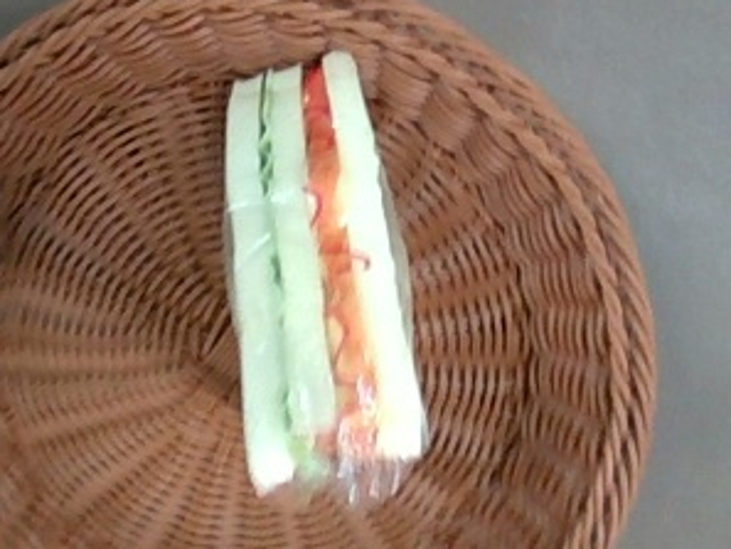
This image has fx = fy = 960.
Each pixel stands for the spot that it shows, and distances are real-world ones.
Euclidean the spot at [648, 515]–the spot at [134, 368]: 22.0 cm
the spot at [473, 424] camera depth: 38.8 cm
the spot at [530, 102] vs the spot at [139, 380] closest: The spot at [530, 102]
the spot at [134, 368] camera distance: 37.7 cm
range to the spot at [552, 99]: 37.3 cm
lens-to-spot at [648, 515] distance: 41.1 cm
